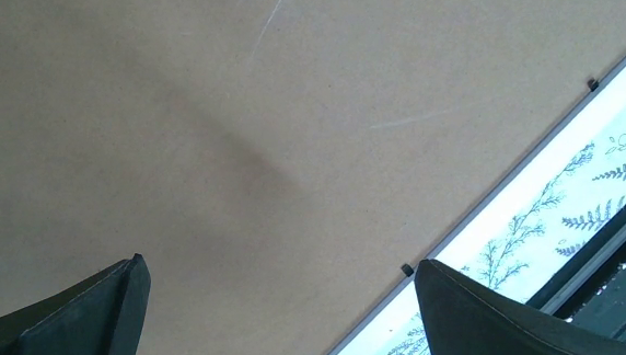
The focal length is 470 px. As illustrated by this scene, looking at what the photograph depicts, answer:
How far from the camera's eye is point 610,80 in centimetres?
23.8

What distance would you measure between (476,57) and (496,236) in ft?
0.369

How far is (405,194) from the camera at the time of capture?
231 mm

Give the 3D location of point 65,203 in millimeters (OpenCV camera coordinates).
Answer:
(-104, 11, 190)

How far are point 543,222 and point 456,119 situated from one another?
4.20 inches

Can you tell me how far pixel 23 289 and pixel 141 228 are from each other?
60 millimetres

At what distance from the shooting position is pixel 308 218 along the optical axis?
22.1 cm

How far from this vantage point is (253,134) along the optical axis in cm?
20.2

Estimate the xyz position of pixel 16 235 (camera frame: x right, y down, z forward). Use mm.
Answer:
(-124, 24, 189)

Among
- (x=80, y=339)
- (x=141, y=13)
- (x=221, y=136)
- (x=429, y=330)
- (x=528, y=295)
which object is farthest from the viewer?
(x=528, y=295)

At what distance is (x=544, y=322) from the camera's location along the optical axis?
9.1 cm

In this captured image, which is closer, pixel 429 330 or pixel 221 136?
pixel 429 330

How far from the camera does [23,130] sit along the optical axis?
0.178 meters

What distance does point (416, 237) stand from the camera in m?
0.240

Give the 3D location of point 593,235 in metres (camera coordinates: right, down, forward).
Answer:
(0.175, 0.036, 0.299)

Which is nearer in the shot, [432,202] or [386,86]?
[386,86]

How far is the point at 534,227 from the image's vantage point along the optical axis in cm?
28.5

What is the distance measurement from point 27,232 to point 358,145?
0.148m

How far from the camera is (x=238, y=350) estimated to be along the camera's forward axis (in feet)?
0.779

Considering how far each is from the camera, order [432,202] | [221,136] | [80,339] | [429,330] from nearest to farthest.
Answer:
[80,339] < [429,330] < [221,136] < [432,202]

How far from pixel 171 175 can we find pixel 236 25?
0.220 ft

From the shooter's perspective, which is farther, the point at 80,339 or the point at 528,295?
the point at 528,295

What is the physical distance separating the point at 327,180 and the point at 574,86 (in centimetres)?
13.0
